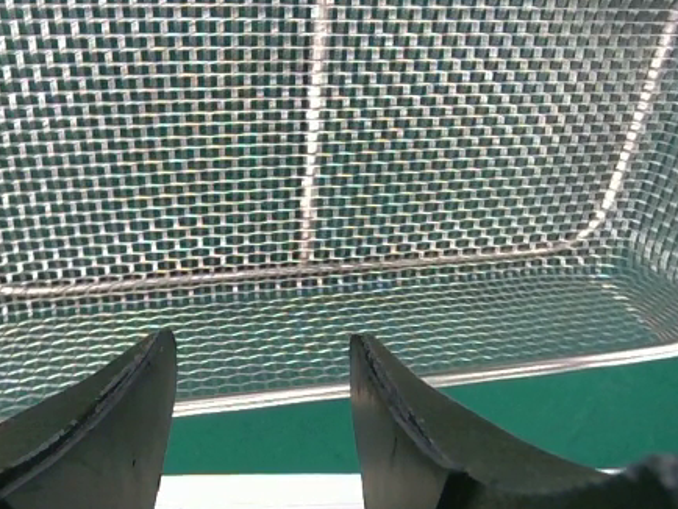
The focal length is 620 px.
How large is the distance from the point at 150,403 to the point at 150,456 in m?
0.01

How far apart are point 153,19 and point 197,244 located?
0.09 m

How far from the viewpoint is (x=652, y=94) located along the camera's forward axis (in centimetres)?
29.3

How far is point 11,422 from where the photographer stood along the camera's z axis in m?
0.09

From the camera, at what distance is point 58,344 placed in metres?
0.24

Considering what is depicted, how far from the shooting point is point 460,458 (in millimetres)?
76

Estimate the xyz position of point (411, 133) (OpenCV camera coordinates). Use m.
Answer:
(0.031, -0.052, 0.269)

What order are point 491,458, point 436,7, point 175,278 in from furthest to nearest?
1. point 175,278
2. point 436,7
3. point 491,458

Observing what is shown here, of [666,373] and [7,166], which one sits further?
[666,373]

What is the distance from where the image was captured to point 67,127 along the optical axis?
224 millimetres

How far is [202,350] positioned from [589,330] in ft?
0.56

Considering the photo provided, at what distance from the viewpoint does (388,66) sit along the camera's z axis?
25.0 centimetres

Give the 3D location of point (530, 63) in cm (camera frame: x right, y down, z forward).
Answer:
(8.0, -8.1, 26.9)

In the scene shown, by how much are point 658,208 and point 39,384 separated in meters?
0.28

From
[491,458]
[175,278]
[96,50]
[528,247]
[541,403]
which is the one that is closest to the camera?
[491,458]

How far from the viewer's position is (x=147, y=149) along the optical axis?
23.7cm

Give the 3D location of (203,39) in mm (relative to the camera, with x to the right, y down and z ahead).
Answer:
(-50, -78, 223)

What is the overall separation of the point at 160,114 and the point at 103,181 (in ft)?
0.12

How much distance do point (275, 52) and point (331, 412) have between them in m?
0.20

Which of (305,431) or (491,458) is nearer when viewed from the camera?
(491,458)

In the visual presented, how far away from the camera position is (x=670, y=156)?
293mm

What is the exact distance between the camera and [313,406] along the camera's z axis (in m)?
0.34

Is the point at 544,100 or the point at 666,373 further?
the point at 666,373
